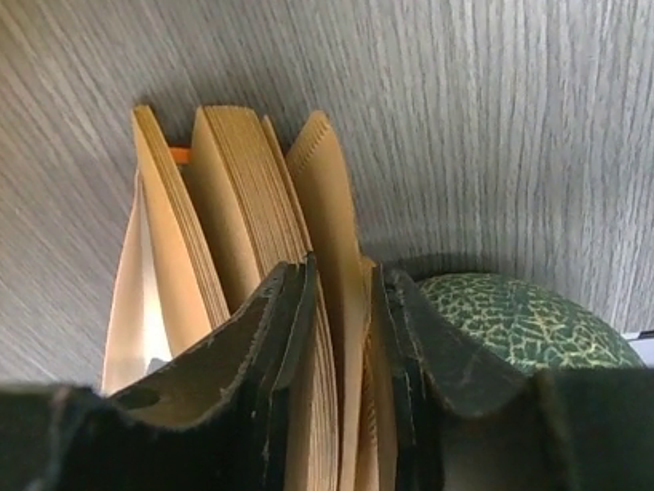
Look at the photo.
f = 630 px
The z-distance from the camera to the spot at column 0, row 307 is 26.1 cm.
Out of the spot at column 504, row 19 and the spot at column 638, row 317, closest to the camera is the spot at column 504, row 19.
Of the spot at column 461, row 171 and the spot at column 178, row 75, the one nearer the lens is the spot at column 178, row 75.
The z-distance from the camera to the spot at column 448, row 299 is 19.8 cm.
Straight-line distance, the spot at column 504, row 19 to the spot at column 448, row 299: 8.7 cm.
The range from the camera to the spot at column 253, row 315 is 10.5 cm.
